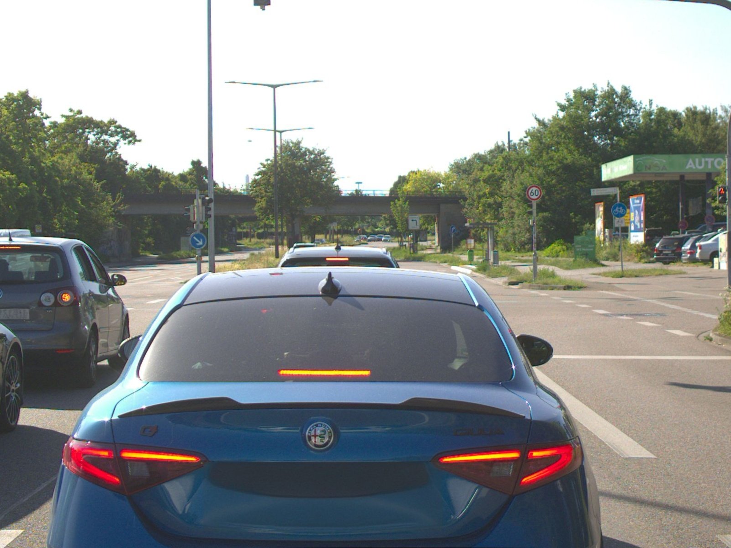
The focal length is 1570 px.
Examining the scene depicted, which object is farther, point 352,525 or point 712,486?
point 712,486

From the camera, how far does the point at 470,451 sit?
457 cm

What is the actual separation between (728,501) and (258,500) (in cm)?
535

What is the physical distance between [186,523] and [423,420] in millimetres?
768

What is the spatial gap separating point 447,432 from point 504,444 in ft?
0.58

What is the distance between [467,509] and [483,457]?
0.18 m

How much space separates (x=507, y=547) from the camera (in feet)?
15.1

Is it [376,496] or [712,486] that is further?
[712,486]

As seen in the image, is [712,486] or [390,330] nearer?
[390,330]

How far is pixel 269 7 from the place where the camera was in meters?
24.2

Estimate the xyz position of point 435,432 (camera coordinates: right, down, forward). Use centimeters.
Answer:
(20, 46, 456)

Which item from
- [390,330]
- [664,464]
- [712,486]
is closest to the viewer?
[390,330]

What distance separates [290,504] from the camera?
4582 millimetres

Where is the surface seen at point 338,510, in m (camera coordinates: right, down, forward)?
(-0.08, 0.69, 4.58)

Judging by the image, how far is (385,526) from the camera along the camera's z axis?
459 cm

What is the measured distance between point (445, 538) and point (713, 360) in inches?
655

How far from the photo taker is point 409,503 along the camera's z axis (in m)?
4.58

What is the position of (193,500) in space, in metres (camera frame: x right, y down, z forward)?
(-0.51, 0.67, 4.66)

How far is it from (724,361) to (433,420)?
16.7m

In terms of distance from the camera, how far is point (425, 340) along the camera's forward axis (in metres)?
5.09

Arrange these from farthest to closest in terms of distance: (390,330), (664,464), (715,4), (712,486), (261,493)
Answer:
(715,4)
(664,464)
(712,486)
(390,330)
(261,493)

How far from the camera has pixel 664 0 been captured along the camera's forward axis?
24.5m

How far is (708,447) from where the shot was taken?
1205 cm
